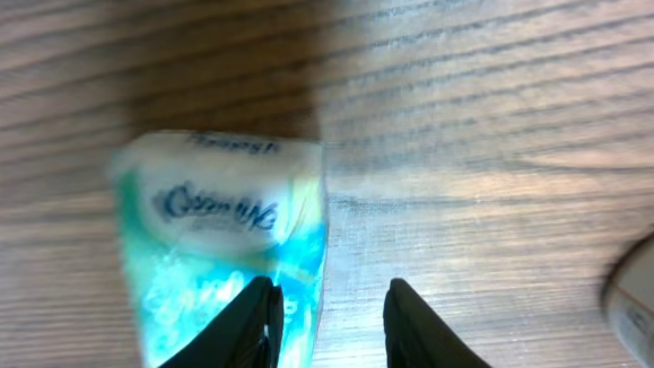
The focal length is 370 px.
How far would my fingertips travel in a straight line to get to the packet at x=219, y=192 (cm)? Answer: Distance is 3.8 centimetres.
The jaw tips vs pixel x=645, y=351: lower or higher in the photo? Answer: In the photo, the jaw tips appear higher than pixel x=645, y=351.
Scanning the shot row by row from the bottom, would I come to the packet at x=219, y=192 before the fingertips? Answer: No.
